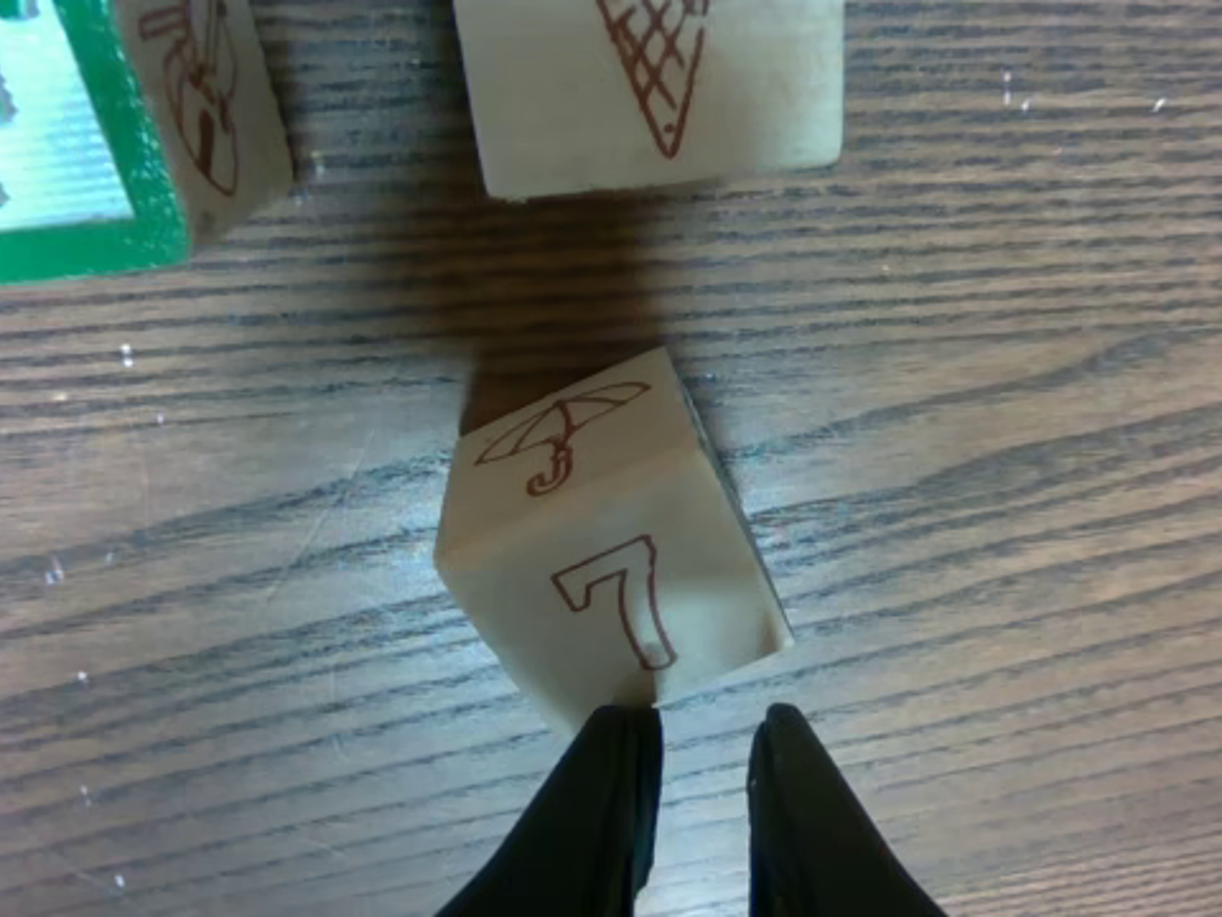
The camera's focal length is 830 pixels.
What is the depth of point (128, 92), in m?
0.06
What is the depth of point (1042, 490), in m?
0.13
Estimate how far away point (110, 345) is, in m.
0.10
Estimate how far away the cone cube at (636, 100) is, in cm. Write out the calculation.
Actual span: about 3.0 cm
Endpoints: (469, 100), (841, 100)
Span in the image = 841 - 469 = 372 px
Depth = focal length * actual span / span in the image = 830 * 3.0 / 372 = 6.7 cm
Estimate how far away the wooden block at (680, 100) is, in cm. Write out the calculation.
Actual span: about 3.0 cm
Endpoints: (469, 100), (841, 100)
Span in the image = 841 - 469 = 372 px
Depth = focal length * actual span / span in the image = 830 * 3.0 / 372 = 6.7 cm
